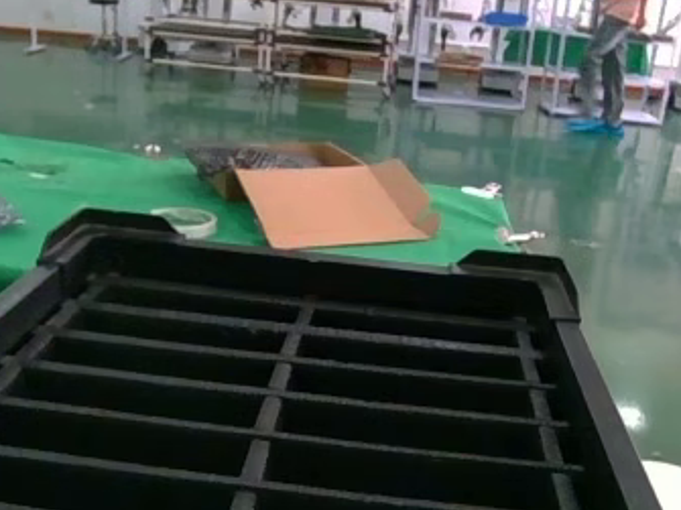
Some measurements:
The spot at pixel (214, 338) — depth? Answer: The camera is 19 inches from the spot at pixel (214, 338).
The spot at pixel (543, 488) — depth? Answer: The camera is 14 inches from the spot at pixel (543, 488).
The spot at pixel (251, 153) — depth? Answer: The camera is 52 inches from the spot at pixel (251, 153).
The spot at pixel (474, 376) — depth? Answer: The camera is 17 inches from the spot at pixel (474, 376).
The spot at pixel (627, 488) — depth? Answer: The camera is 13 inches from the spot at pixel (627, 488).
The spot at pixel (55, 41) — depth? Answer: The camera is 277 inches from the spot at pixel (55, 41).
